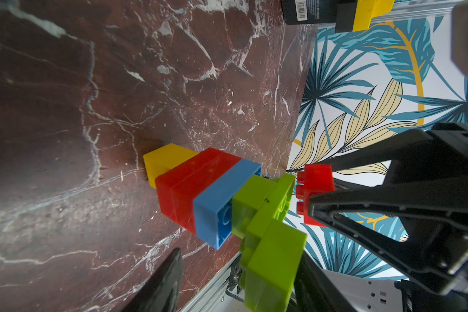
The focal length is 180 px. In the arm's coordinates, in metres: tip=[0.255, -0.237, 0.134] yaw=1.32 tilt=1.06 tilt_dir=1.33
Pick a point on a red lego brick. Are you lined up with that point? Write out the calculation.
Red lego brick: pixel (184, 182)
Going straight down, the gripper lands at: (114, 187)
Error right in the picture ≈ 0.019 m
Error up in the picture ≈ 0.015 m
Picture right, in the arm's axes = (cos(yaw), sin(yaw)) = (cos(1.32), sin(1.32)) = (0.248, 0.969)
Picture up, in the arm's axes = (-sin(yaw), cos(yaw)) = (-0.969, 0.248)
Move = error right · picture right + error up · picture up = 0.019 · (0.248, 0.969) + 0.015 · (-0.969, 0.248) = (-0.010, 0.022) m
Goal = tip + move = (0.255, -0.237) + (-0.010, 0.022) = (0.245, -0.215) m
Length of the move = √((-0.010)² + 0.022²) = 0.024 m
Lined up (within 0.02 m)? 0.024 ≥ 0.02, so no
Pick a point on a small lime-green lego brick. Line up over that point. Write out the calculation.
Small lime-green lego brick: pixel (271, 269)
Going straight down, the gripper lands at: (114, 187)
Error right in the picture ≈ -0.005 m (measured in the arm's xy plane; from this camera angle, the point appears right of the landing spot)
Error up in the picture ≈ 0.010 m (measured in the arm's xy plane; from this camera angle, the point appears below the landing spot)
Picture right, in the arm's axes = (cos(yaw), sin(yaw)) = (cos(1.32), sin(1.32)) = (0.248, 0.969)
Picture up, in the arm's axes = (-sin(yaw), cos(yaw)) = (-0.969, 0.248)
Move = error right · picture right + error up · picture up = -0.005 · (0.248, 0.969) + 0.010 · (-0.969, 0.248) = (-0.011, -0.002) m
Goal = tip + move = (0.255, -0.237) + (-0.011, -0.002) = (0.244, -0.239) m
Length of the move = √((-0.011)² + (-0.002)²) = 0.011 m
Lined up before moving (within 0.02 m)? 0.011 < 0.02, so yes
